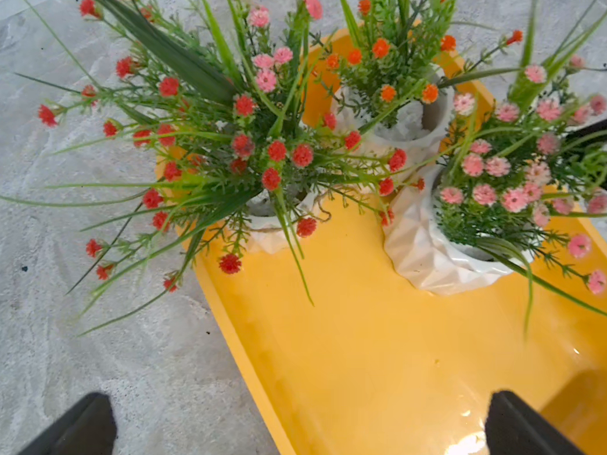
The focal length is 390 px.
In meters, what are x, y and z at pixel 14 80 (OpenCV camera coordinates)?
(-0.265, -0.127, 0.344)

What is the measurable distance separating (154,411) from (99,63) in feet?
0.947

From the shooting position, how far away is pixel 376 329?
0.316 m

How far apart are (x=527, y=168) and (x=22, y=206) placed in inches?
14.32

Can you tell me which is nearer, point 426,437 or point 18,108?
point 426,437

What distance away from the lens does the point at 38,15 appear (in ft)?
1.186

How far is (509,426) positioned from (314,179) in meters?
0.146

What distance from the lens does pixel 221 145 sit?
0.188 m

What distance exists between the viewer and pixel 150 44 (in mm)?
161

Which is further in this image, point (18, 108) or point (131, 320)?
point (18, 108)

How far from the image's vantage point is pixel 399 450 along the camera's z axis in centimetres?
30.0

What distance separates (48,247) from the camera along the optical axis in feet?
1.033

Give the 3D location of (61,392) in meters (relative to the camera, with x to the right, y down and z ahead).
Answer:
(-0.176, 0.110, 0.294)

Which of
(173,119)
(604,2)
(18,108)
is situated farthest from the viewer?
(604,2)

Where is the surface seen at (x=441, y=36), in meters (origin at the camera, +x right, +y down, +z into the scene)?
(0.079, -0.103, 0.215)

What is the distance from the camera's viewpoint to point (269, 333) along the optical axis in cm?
31.0

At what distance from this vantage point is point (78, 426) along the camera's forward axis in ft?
0.269

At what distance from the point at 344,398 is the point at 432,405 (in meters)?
0.066

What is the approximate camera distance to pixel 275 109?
0.595ft

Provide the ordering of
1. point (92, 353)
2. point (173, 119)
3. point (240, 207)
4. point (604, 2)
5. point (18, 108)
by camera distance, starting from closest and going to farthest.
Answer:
point (173, 119)
point (240, 207)
point (92, 353)
point (18, 108)
point (604, 2)

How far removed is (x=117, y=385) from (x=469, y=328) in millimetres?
272

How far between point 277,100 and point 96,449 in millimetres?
147
